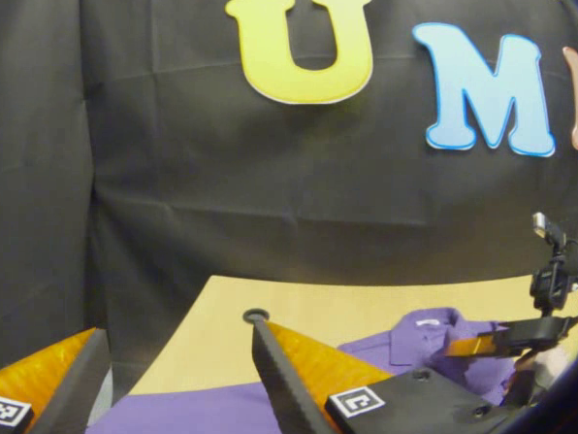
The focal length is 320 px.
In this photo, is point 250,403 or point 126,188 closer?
point 250,403

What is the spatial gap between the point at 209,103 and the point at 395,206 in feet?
1.76

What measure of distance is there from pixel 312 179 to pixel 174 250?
1.505ft

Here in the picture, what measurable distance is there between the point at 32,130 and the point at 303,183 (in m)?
0.73

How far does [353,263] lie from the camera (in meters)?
0.80

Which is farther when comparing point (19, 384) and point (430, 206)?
point (430, 206)

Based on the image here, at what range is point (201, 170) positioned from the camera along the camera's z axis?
2.510 feet

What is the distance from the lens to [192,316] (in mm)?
655

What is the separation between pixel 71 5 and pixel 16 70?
401 millimetres

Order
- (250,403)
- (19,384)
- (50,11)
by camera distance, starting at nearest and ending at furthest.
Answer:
(19,384) → (250,403) → (50,11)

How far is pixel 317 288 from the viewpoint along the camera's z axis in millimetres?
799

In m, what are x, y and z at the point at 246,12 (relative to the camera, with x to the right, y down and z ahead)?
(-0.053, -0.571, 0.618)

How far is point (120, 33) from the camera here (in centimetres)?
66.1

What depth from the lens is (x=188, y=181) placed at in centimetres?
77.8

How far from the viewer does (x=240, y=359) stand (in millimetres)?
541

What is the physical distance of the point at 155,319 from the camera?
0.96 m

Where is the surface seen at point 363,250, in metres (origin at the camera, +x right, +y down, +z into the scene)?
(0.195, 0.095, 0.781)

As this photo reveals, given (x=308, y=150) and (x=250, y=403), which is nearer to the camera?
(x=250, y=403)

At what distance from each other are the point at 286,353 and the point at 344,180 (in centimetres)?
64.0

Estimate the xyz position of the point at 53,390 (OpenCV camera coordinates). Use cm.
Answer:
(-7.1, 7.3, 6.9)

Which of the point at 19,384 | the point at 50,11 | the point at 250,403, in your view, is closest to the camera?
the point at 19,384

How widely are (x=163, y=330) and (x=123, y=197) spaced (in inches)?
22.09

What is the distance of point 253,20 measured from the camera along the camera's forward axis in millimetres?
625
